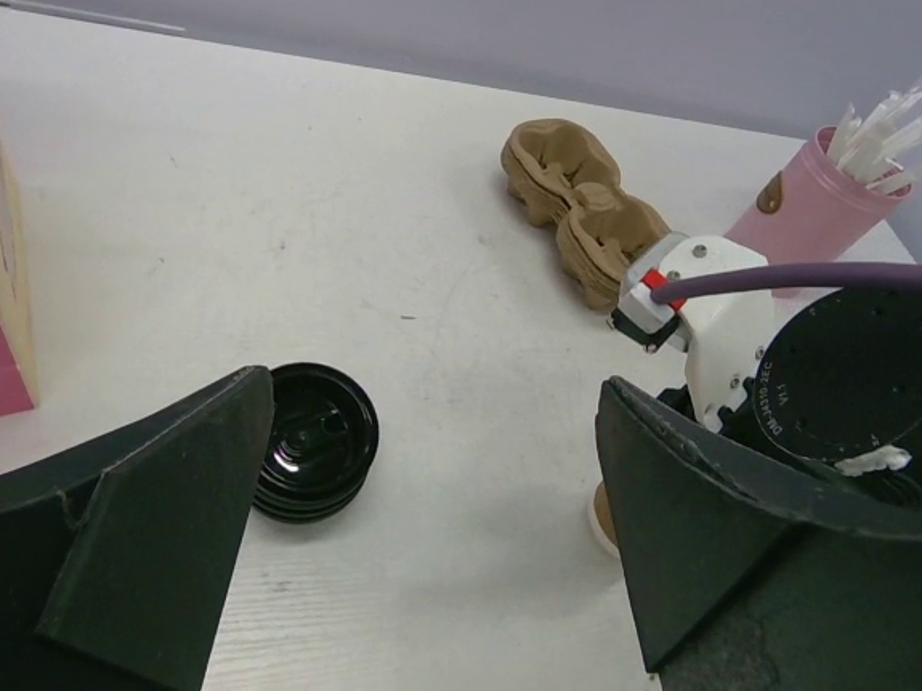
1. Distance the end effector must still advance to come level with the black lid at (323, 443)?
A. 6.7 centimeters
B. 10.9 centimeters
B
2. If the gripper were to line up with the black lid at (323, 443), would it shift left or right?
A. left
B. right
A
